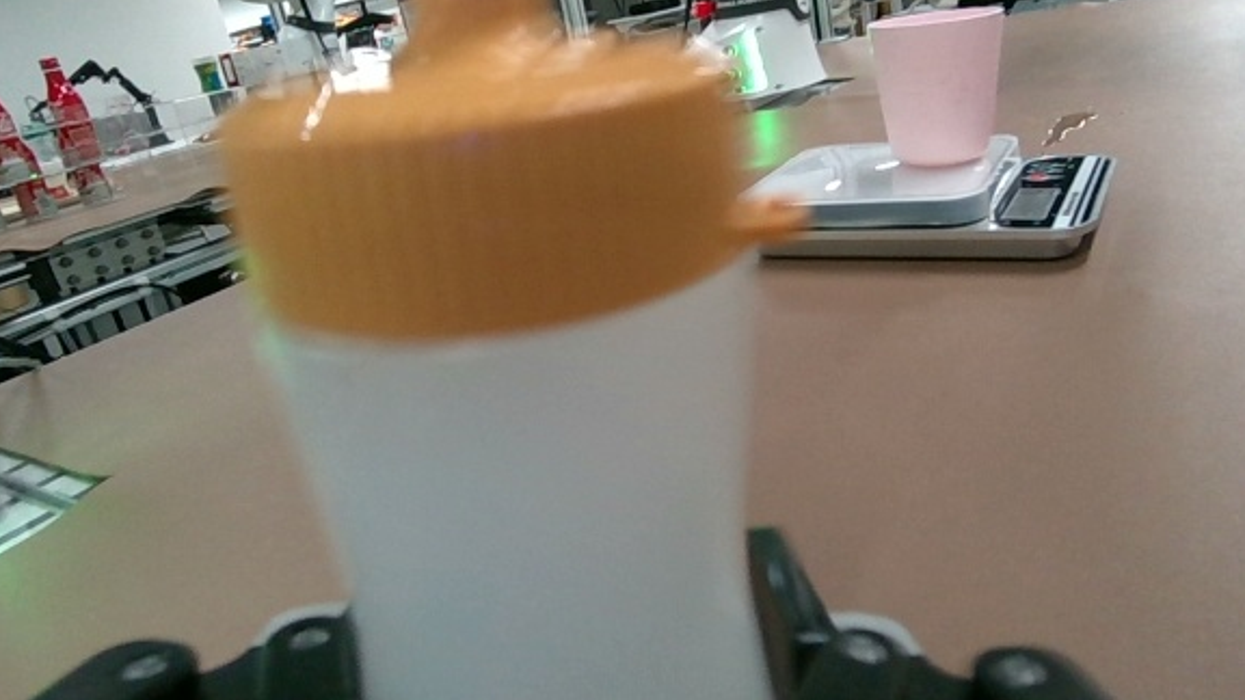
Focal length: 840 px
The real-world width of the pink cup is close to 6.4 cm.
Looking through the camera, the bottle seen at (76, 135) is about 144.2 cm away.
The camera's distance to the pink cup comes out to 45.9 cm.
